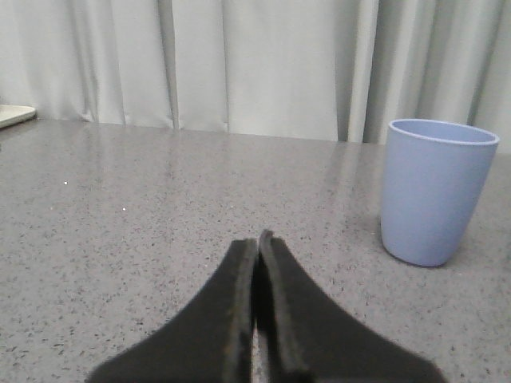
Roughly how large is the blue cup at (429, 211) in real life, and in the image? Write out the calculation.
True size: about 12.3 cm
Endpoints: (419, 265), (446, 122)
Size in pixels = sqrt((446 - 419)^2 + (265 - 122)^2) = 146 px
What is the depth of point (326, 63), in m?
0.65
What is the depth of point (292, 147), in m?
0.64
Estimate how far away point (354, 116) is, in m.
0.69
